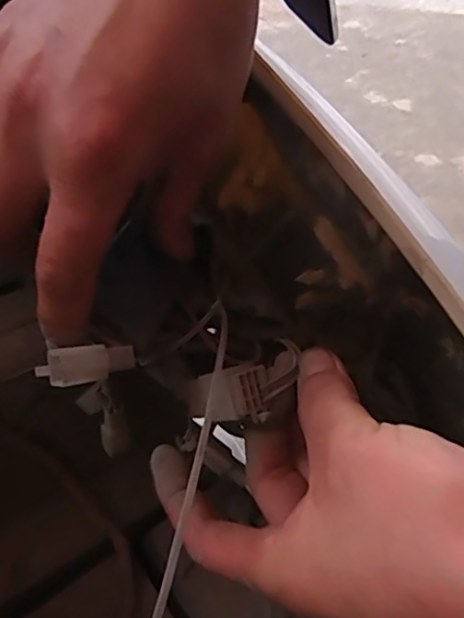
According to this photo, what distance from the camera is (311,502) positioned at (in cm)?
18.2

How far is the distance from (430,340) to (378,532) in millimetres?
174

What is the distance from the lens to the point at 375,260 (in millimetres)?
321

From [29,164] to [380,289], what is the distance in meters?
0.222

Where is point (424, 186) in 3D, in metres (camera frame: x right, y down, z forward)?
(0.467, -0.297, 1.366)

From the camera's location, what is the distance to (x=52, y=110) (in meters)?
0.161

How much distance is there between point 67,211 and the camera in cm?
16.9

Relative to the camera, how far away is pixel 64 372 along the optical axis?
193mm

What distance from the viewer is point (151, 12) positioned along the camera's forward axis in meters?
0.160

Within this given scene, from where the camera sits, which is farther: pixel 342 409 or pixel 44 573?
pixel 44 573

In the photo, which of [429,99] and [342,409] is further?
[429,99]

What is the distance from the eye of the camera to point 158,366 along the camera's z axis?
9.61 inches

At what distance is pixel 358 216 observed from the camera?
0.314 metres

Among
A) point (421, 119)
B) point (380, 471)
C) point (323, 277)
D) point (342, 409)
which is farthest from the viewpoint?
point (421, 119)

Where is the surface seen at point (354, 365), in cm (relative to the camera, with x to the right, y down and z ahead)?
(6.3, 2.9, 28.8)

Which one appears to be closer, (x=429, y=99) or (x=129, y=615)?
(x=129, y=615)

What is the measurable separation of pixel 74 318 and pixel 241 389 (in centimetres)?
6.8

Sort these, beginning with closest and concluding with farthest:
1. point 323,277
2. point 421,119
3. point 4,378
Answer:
point 4,378 → point 323,277 → point 421,119

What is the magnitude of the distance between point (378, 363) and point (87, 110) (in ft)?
0.646

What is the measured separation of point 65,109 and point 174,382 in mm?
127

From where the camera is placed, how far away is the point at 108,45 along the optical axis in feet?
0.521

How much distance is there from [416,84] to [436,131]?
0.789 ft

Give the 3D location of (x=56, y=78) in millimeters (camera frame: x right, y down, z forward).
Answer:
(-52, -68, 161)
